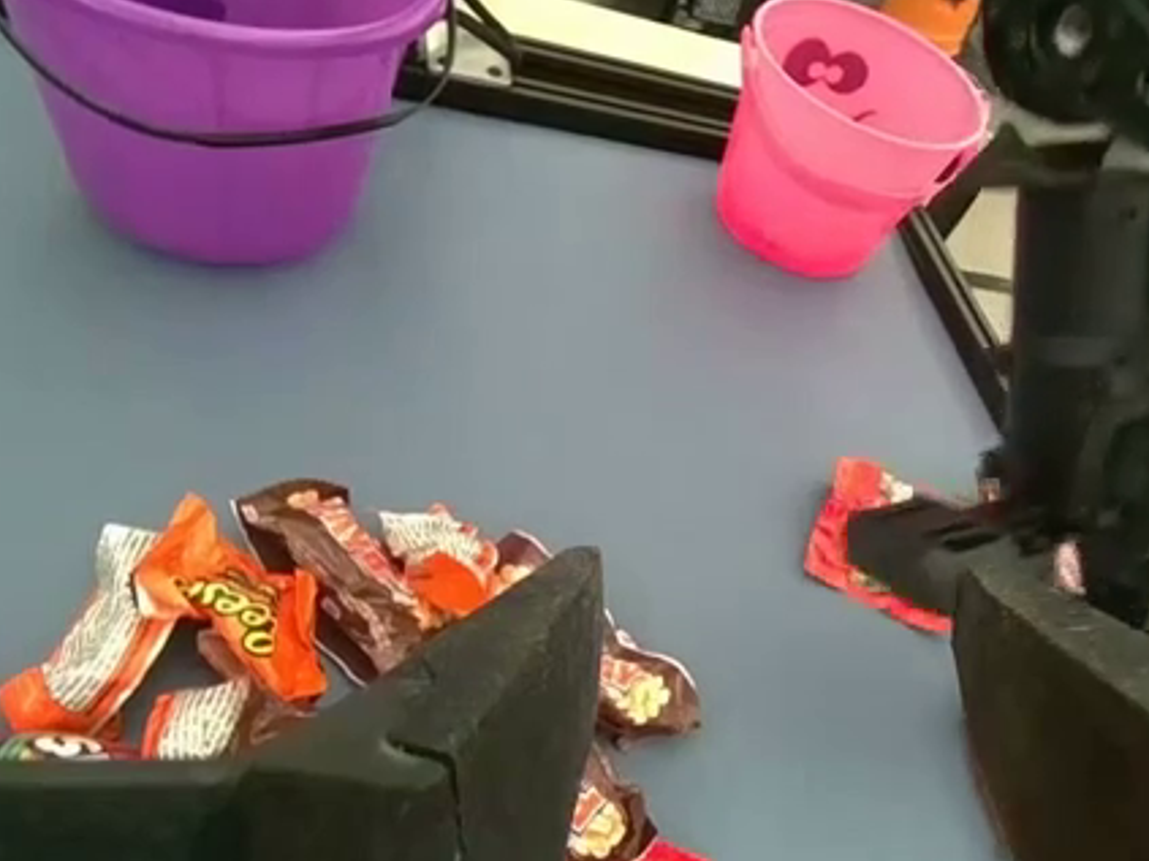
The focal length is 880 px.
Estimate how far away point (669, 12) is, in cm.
209.2
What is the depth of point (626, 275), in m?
0.489
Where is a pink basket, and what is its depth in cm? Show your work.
Pixel: (867, 71)
Edges: (833, 274), (876, 11)
Span in the image = sqrt((876 - 833)^2 + (274 - 11)^2) = 266 px
True span ≈ 16.8 cm
Depth = focal length * true span / span in the image = 880 * 16.8 / 266 = 55.6 cm
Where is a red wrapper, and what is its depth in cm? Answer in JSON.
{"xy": [873, 482], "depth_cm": 43.5}
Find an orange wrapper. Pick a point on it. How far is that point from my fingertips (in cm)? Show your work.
Where the fingertips would meet: at (787, 580), depth ≈ 10.9 cm
Orange wrapper: at (202, 582), depth ≈ 26.7 cm
Forward = object depth - fingertip depth = 26.7 - 10.9 = 15.8 cm
Right of the fingertips ≈ -16.4 cm
Down from the fingertips ≈ 2.8 cm
Distance = sqrt(forward^2 + right^2 + down^2) = sqrt(15.8^2 + (-16.4)^2 + 2.8^2) = 22.9 cm
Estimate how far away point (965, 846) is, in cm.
34.3
